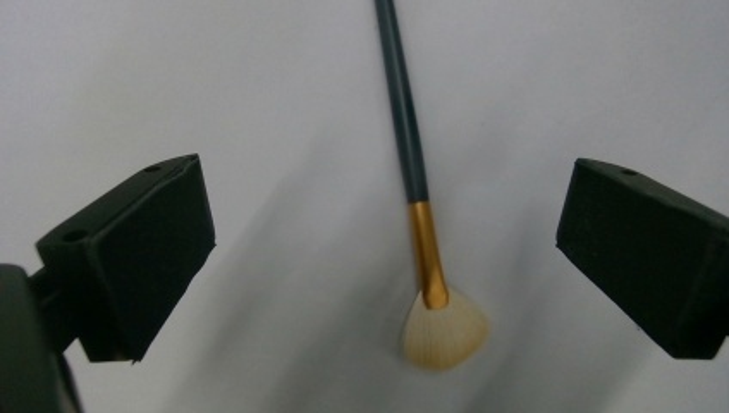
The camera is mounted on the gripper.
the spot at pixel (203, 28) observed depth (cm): 13.0
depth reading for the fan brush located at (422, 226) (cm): 12.4
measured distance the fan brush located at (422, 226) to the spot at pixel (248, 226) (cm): 6.0
